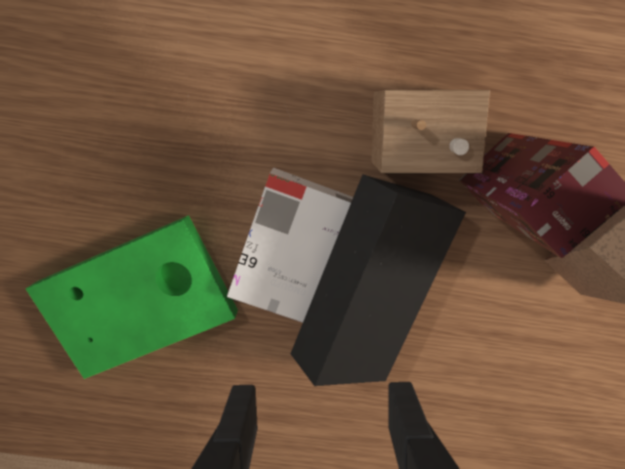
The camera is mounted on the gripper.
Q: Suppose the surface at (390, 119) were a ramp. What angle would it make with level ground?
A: 0°.
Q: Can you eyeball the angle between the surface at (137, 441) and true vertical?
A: 90°.
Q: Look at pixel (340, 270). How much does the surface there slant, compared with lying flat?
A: 58°.
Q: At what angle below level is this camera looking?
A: 74°.
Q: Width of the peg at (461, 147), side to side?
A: 1.1 centimeters.
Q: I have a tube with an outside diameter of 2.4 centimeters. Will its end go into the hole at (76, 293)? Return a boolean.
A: False
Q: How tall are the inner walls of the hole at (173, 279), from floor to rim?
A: 1.7 centimeters.
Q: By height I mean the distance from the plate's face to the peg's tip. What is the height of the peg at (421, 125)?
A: 2.1 centimeters.
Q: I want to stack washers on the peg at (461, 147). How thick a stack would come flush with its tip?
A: 1.0 centimeters.
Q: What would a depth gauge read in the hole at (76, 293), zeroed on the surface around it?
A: 1.8 centimeters.
